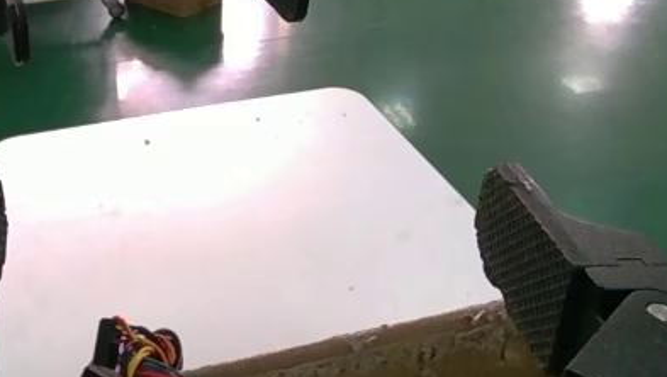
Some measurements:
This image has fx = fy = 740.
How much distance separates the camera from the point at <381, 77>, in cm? The camera sees the point at <381, 77> at a depth of 272.6 cm.
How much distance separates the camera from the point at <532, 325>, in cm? The camera sees the point at <532, 325> at a depth of 13.6 cm.
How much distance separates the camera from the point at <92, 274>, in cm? The camera sees the point at <92, 274> at a depth of 73.7 cm.
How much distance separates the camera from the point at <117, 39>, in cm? The camera sees the point at <117, 39> at a depth of 288.4 cm.
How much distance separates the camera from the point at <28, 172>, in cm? The camera sees the point at <28, 172> at a depth of 86.8 cm.
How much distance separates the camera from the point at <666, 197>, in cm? The camera sees the point at <666, 197> at a depth of 224.9 cm.
